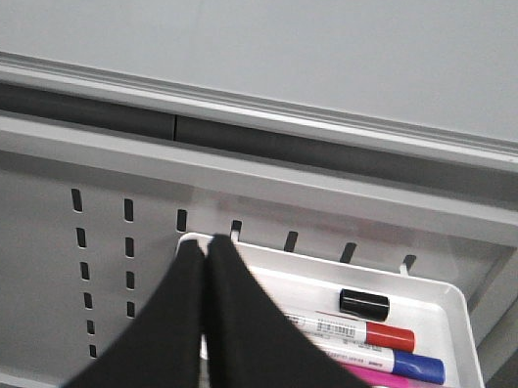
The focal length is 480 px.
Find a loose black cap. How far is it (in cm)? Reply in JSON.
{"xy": [366, 303], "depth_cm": 33.6}
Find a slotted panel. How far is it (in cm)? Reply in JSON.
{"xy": [10, 213], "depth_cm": 38.1}
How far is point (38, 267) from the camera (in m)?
0.418
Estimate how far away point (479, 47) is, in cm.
23.5
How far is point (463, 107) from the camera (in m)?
0.255
